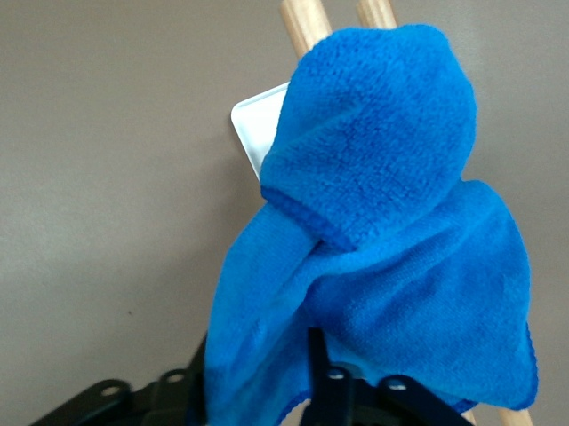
distance camera to the royal-blue towel @ (391, 223) - 10.7 centimetres
distance camera to point (84, 133) - 23.8 centimetres
distance camera to point (403, 397) - 10.2 centimetres
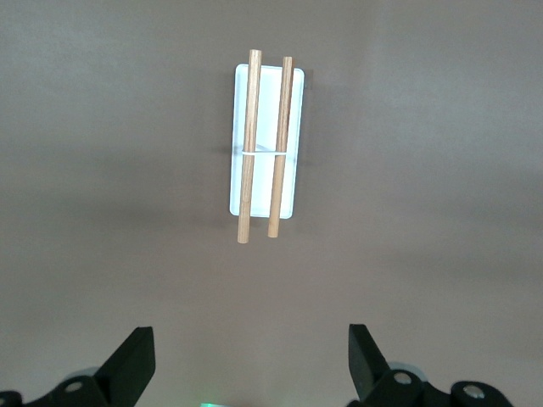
distance camera to point (304, 147) - 53.5 centimetres
distance camera to point (365, 32) - 49.4 centimetres
distance camera to the rack @ (267, 140) - 48.6 centimetres
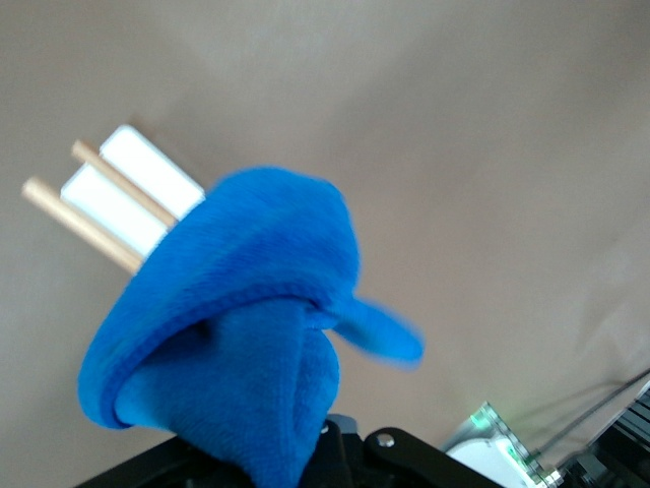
distance camera to the towel @ (234, 326) - 11.2 centimetres
distance camera to point (317, 339) - 13.2 centimetres
distance camera to point (155, 266) - 12.8 centimetres
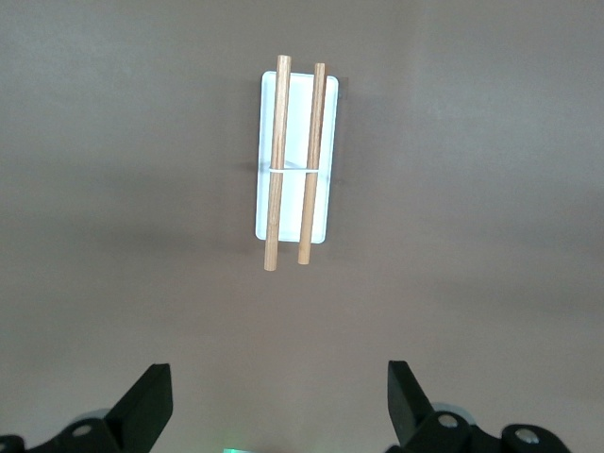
distance camera to the rack @ (296, 159) - 48.9 centimetres
distance camera to point (391, 108) - 51.7 centimetres
distance camera to point (420, 351) - 61.3 centimetres
